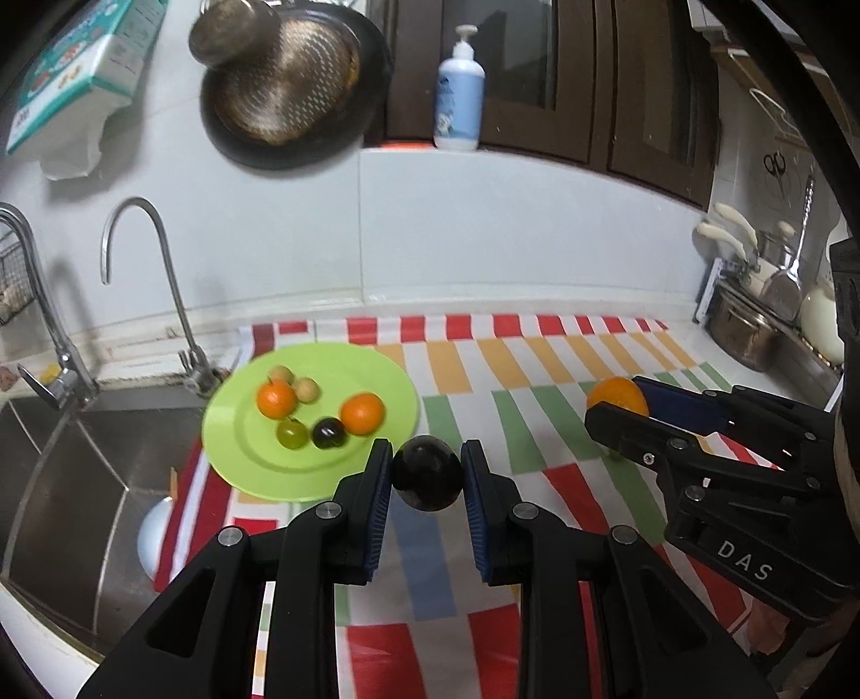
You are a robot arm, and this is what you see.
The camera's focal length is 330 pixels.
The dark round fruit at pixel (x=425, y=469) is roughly 2.4 centimeters across.
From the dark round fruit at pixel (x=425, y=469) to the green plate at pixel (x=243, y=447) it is 23.9 centimeters.
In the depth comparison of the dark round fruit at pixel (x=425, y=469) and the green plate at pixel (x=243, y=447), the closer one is the dark round fruit.
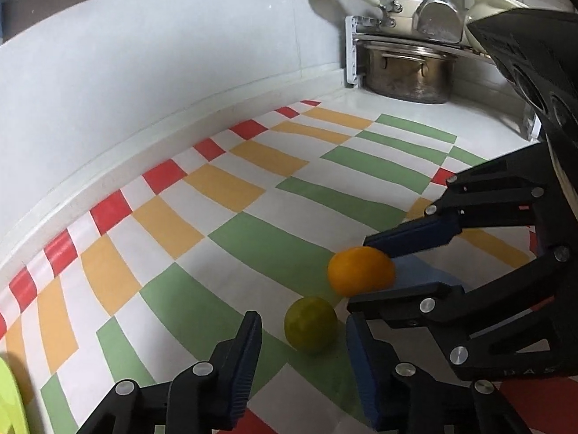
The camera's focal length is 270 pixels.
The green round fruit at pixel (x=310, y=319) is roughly 2.6 centimeters across.
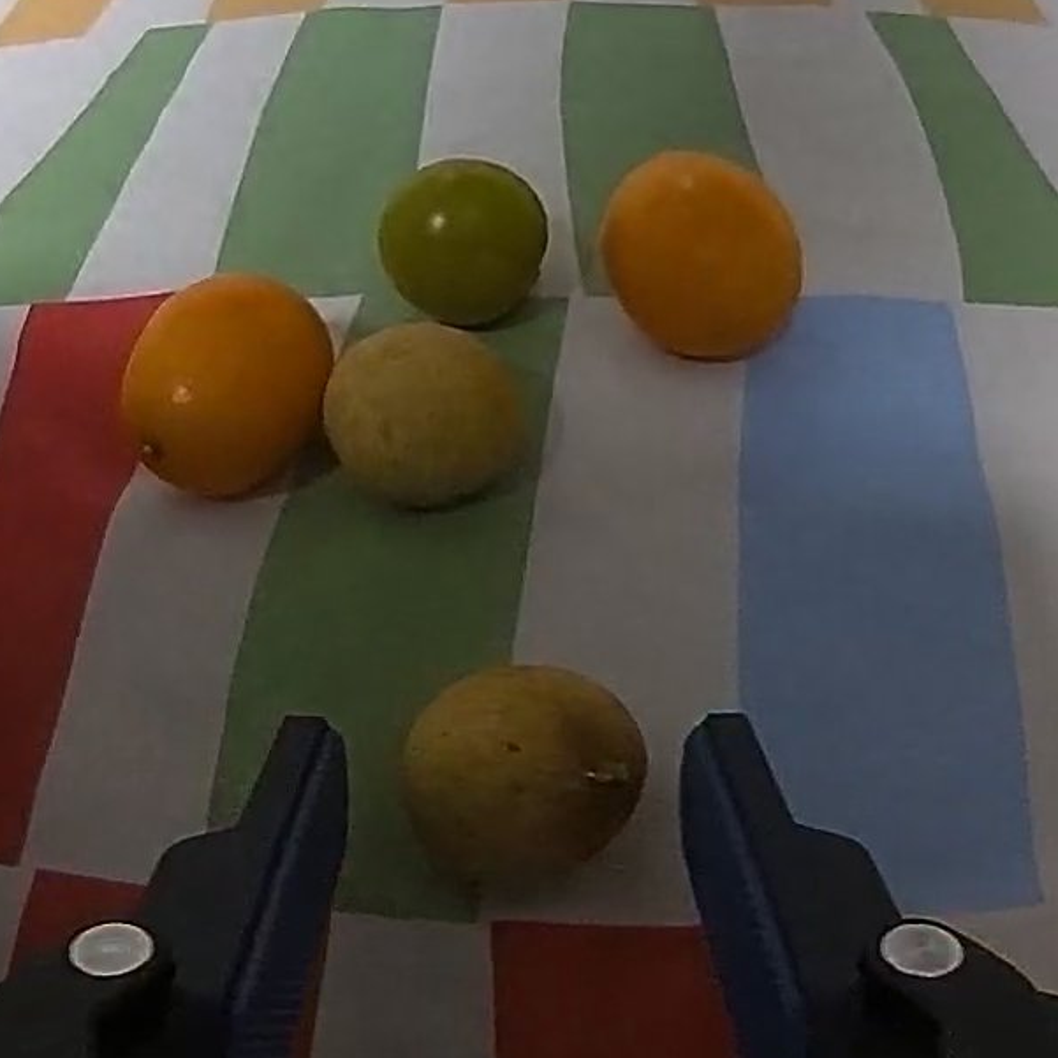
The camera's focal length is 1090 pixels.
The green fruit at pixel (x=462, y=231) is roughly 2.8 centimeters across.
